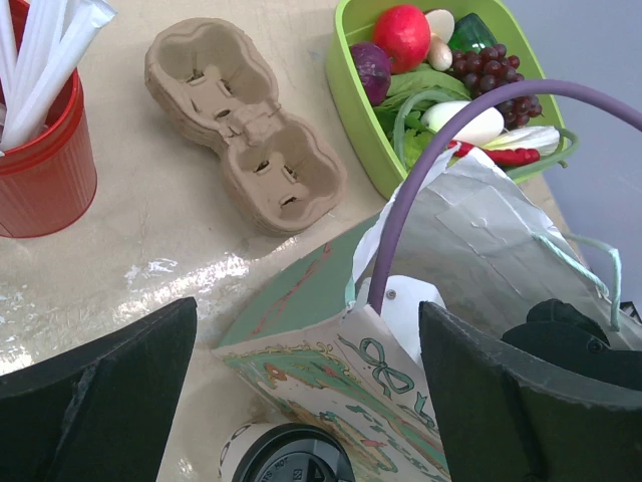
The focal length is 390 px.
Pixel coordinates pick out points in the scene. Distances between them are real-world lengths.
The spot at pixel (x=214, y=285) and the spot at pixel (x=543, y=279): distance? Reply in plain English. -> Between the spot at pixel (x=214, y=285) and the spot at pixel (x=543, y=279), the distance is 11.1 inches.
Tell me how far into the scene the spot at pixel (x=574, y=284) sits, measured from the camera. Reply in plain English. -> From the lens, the spot at pixel (x=574, y=284) is about 8.6 inches away.
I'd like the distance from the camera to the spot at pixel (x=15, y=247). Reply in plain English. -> The distance between the lens and the spot at pixel (x=15, y=247) is 12.4 inches.
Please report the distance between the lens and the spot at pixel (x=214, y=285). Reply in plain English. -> The picture puts the spot at pixel (x=214, y=285) at a depth of 14.9 inches.
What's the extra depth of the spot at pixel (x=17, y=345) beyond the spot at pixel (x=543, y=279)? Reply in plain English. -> The difference in camera distance, the spot at pixel (x=17, y=345) minus the spot at pixel (x=543, y=279), is 2.9 inches.
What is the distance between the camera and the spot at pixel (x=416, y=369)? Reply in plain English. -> The camera sees the spot at pixel (x=416, y=369) at a depth of 6.1 inches.
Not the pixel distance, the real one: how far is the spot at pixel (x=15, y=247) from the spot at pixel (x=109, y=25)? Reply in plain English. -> Between the spot at pixel (x=15, y=247) and the spot at pixel (x=109, y=25), the distance is 9.4 inches.
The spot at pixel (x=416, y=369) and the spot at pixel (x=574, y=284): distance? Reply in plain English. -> The segment joining the spot at pixel (x=416, y=369) and the spot at pixel (x=574, y=284) has a length of 5.0 inches.
